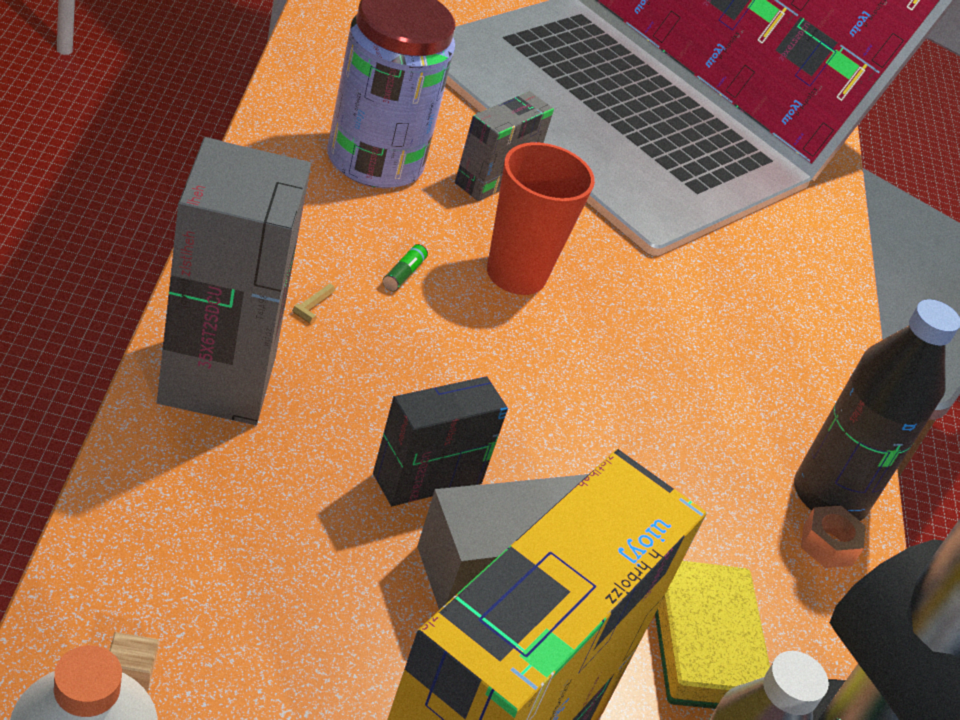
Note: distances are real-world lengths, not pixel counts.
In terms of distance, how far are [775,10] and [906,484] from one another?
47.10 inches

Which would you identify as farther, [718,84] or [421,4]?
[718,84]

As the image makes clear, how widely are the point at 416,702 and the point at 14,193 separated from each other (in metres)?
1.893

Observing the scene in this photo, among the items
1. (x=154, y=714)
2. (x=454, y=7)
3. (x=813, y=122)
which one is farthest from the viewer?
(x=454, y=7)

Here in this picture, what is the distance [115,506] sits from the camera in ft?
3.037

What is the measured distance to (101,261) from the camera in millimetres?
2322

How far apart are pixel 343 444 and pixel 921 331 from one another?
0.394 metres

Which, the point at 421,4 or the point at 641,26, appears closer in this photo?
the point at 421,4

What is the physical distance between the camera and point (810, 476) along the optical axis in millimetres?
1056

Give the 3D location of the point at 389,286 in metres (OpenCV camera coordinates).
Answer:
(-0.070, -0.057, 1.128)

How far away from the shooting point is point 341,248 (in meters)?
1.154

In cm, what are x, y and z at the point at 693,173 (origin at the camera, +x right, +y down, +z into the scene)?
(19.2, -16.8, 131.8)

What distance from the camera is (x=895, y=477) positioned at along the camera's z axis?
1110 millimetres

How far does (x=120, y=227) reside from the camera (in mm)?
2389

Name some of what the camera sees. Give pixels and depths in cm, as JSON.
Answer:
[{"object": "nut", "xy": [840, 529], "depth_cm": 104.5}, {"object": "cup", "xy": [535, 216], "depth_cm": 109.8}]

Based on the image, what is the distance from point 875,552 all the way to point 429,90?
0.490 m

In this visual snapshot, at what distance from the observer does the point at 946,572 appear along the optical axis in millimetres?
750

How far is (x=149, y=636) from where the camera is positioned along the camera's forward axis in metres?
0.864
